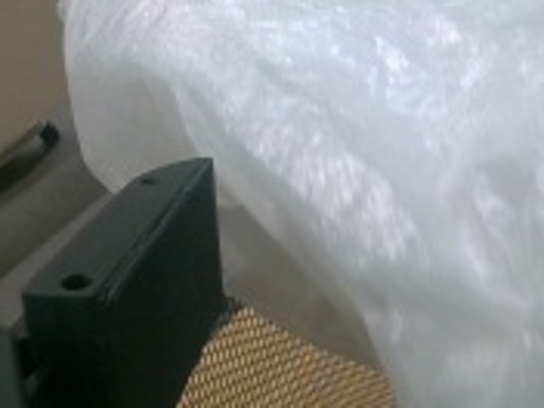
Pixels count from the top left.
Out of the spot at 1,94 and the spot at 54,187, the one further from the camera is the spot at 54,187.
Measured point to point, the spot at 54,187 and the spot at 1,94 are 47 centimeters apart.
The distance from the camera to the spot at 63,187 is 182 centimeters.
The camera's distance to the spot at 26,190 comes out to 188 centimeters.
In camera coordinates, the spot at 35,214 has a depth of 178 centimeters.
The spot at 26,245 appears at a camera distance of 171 centimeters.
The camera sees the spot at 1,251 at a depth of 174 centimeters.
